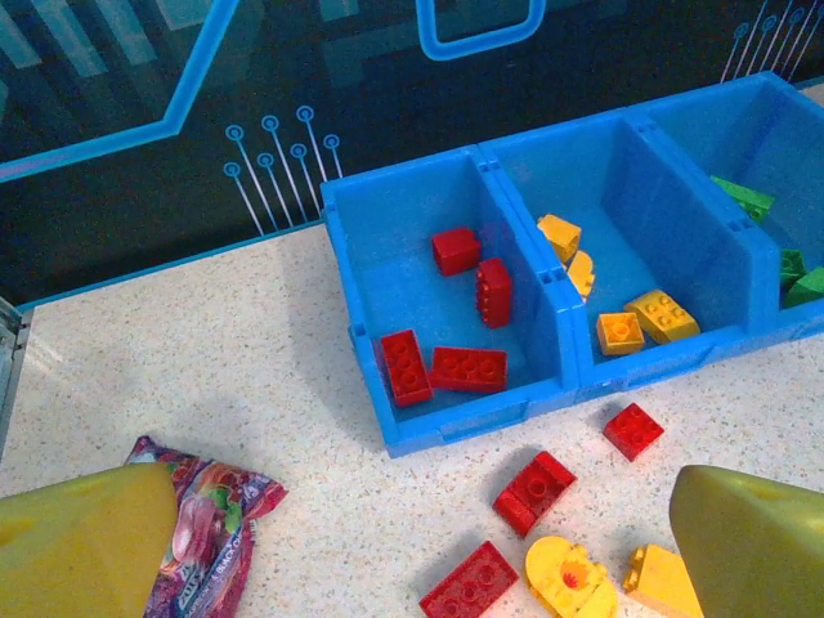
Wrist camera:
**Question:** left or right for the square red plastic brick seen at [631, 430]
A: right B: left
**Answer:** A

**Question:** Is the yellow brick seen at [662, 316] to the gripper's left or to its right?
A: left B: right
**Answer:** B

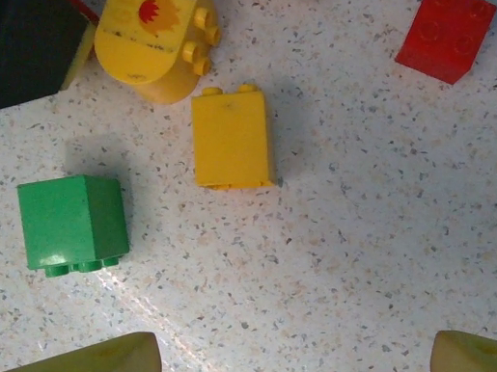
**Question:** left or right for the green square brick seen at [73, 226]
A: right B: left
**Answer:** B

**Question:** Is the yellow brick seen at [233, 137] to the gripper's left or to its right?
A: right B: left
**Answer:** B

